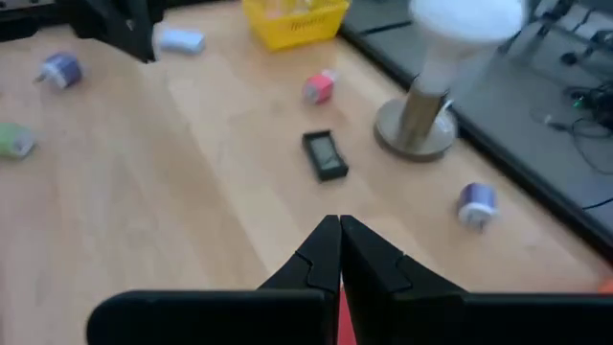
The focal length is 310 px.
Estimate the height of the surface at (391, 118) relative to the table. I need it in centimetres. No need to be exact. 2
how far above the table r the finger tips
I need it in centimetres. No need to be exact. 17
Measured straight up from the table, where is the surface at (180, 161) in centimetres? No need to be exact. 0
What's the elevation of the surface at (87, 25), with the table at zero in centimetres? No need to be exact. 14
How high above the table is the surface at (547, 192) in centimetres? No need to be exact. 2
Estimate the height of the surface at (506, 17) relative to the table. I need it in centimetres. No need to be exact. 17
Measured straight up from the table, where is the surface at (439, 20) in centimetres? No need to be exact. 16
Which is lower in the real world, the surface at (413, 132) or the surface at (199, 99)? surface at (199, 99)
